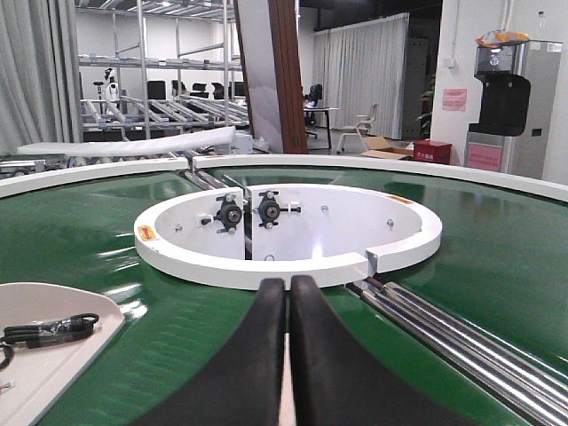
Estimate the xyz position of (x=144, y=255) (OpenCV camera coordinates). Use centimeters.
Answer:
(-24.5, 10.3, 77.0)

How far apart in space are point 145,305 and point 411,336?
369 mm

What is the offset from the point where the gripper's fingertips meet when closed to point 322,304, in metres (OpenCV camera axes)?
(0.009, -0.004, -0.017)

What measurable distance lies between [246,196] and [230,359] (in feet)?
3.658

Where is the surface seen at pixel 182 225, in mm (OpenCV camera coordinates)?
(-238, 69, 1030)

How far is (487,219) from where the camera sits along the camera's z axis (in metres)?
1.081

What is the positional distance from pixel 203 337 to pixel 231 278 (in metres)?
0.130

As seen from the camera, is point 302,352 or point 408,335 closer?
point 302,352

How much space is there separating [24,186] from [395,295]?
3.587 feet

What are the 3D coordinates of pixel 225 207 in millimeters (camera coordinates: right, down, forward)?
(-149, 28, 1126)

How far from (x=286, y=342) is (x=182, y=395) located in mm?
27

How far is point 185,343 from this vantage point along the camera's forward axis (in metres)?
0.539

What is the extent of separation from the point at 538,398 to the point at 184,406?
47.9 centimetres

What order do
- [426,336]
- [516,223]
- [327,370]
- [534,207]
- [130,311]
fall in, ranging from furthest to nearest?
[534,207]
[516,223]
[130,311]
[426,336]
[327,370]

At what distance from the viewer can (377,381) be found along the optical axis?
74 mm

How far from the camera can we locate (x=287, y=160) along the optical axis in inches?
69.96

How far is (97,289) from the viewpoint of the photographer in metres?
0.680

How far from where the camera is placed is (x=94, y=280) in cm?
71.0

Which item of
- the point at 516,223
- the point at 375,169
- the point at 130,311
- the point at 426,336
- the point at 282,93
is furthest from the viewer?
the point at 282,93

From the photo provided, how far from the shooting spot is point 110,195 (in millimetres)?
1234

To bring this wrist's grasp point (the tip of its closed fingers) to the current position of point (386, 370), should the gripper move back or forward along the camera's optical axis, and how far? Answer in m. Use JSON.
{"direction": "back", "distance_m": 0.039}

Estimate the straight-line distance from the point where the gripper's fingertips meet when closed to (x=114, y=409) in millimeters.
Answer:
384

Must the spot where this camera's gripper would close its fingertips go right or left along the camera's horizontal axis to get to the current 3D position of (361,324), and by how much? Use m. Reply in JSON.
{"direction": "right", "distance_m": 0.106}

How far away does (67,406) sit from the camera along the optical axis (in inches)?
16.65

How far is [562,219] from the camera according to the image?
3.559ft

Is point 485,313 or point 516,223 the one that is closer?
point 485,313

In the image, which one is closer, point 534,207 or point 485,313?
point 485,313
